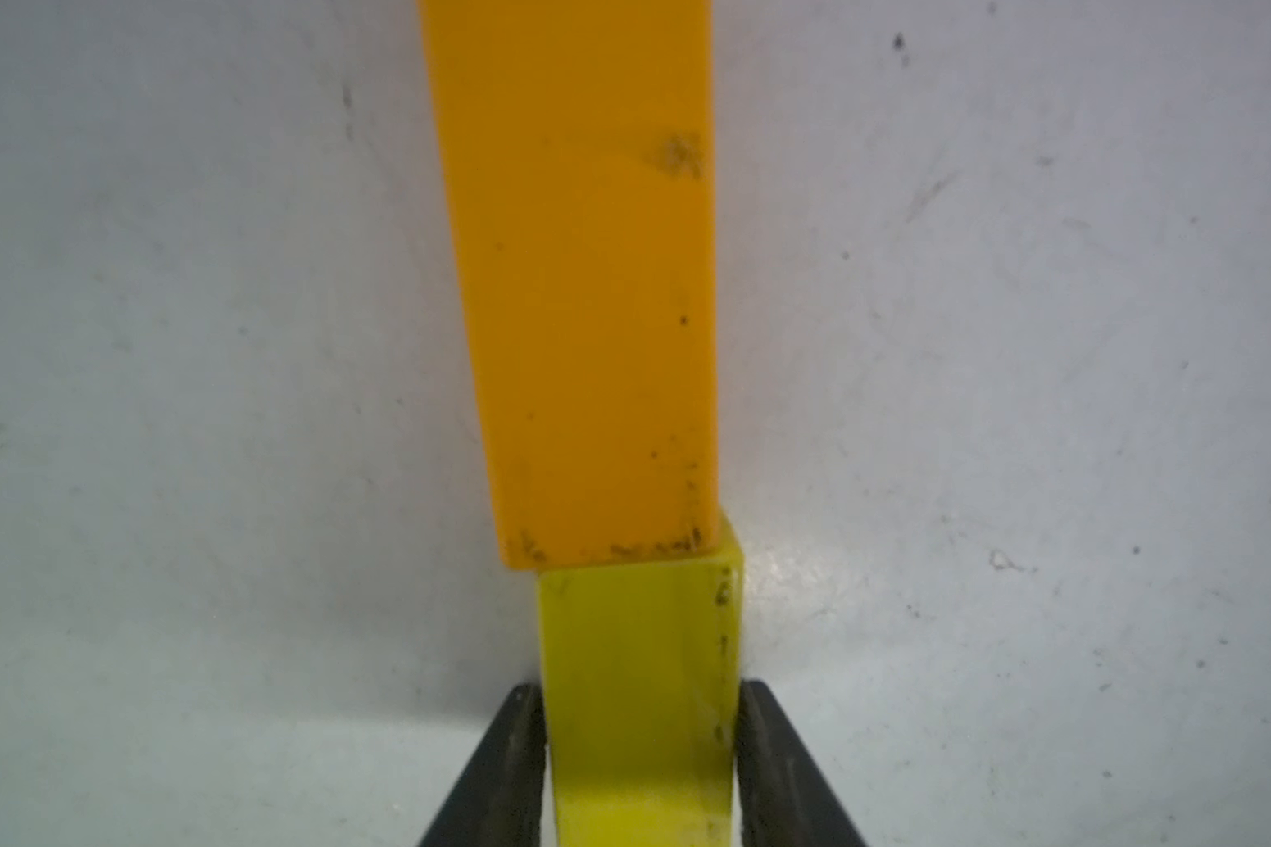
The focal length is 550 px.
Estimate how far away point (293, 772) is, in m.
0.09
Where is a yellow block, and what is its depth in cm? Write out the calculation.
Pixel: (638, 628)
Edge pixels: (545, 704), (736, 704)
Apparent size = 736 - 545 = 191 px
True size ≈ 2.7 cm
Distance = focal length * true size / apparent size = 550 * 2.7 / 191 = 7.8 cm
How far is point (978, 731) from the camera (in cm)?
10.6
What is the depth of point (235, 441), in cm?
7.4
